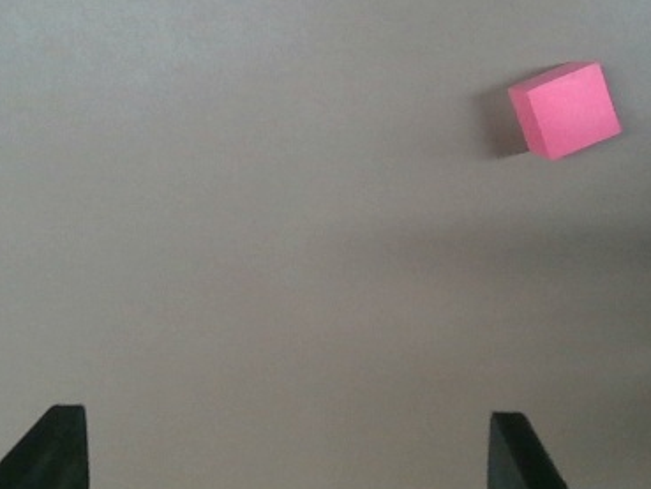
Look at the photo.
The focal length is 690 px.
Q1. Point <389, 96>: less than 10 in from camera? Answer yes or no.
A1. No

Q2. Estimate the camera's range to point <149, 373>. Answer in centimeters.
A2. 65.3 cm

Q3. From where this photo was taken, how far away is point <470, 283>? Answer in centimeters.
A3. 62.3 cm

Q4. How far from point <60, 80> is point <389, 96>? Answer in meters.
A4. 0.284 m

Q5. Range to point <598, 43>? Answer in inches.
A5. 22.2 in

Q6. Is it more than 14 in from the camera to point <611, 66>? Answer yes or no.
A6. Yes

